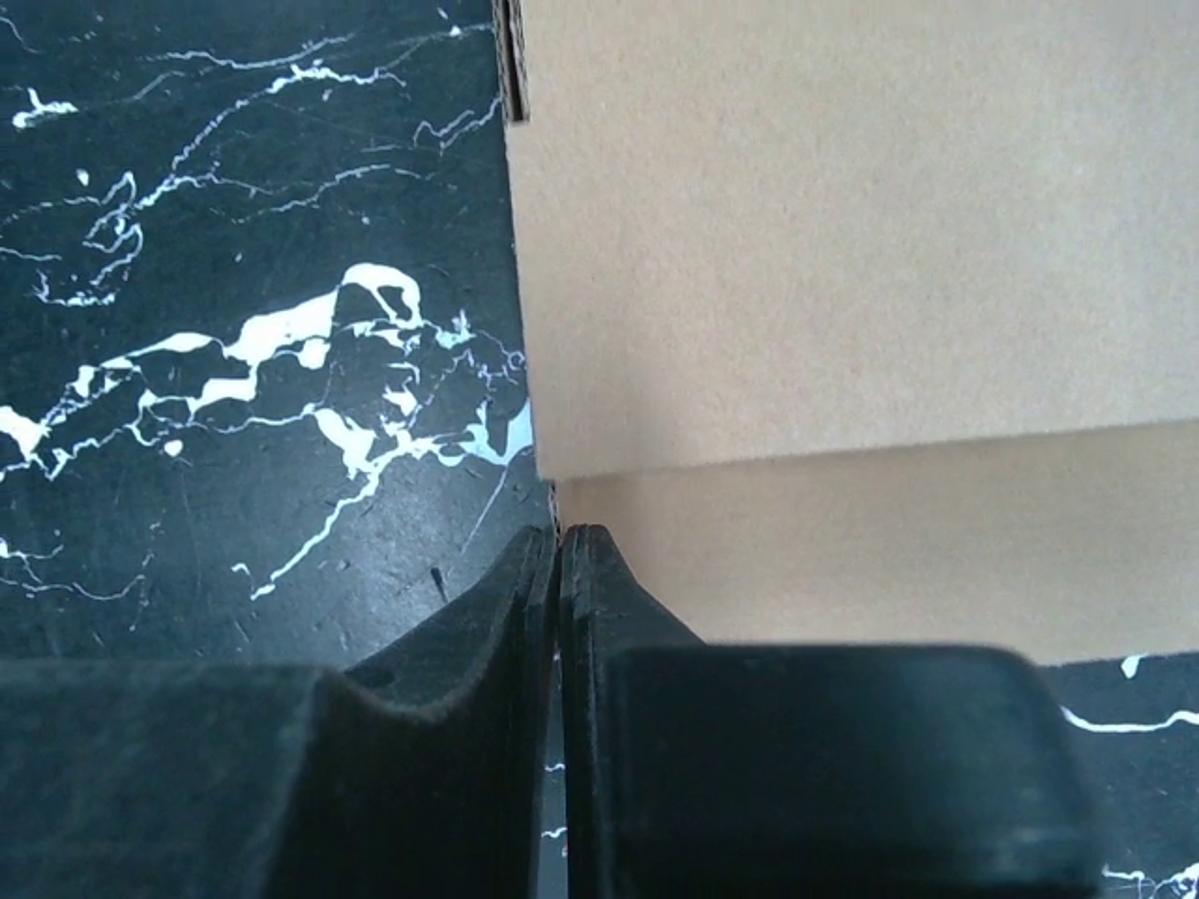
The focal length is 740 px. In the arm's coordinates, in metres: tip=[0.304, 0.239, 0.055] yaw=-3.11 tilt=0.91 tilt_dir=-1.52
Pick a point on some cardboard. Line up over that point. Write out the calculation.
Cardboard: at (817, 225)
Where the gripper would land: (567, 527)
Offset right in the image ≈ 0.045 m
Offset up in the image ≈ 0.056 m
Image right, in the arm's axes = (cos(yaw), sin(yaw)) = (cos(-3.11), sin(-3.11)) = (-1.000, -0.032)
Image up, in the arm's axes = (-sin(yaw), cos(yaw)) = (0.032, -1.000)
Move = offset right * image right + offset up * image up = 0.045 * (-1.000, -0.032) + 0.056 * (0.032, -1.000) = (-0.043, -0.057) m
Goal = tip + move = (0.304, 0.239) + (-0.043, -0.057) = (0.261, 0.182) m
Distance to move = sqrt((-0.043)^2 + (-0.057)^2) = 0.071 m
Lined up already (within 0.02 m)? 0.071 >= 0.02, so no
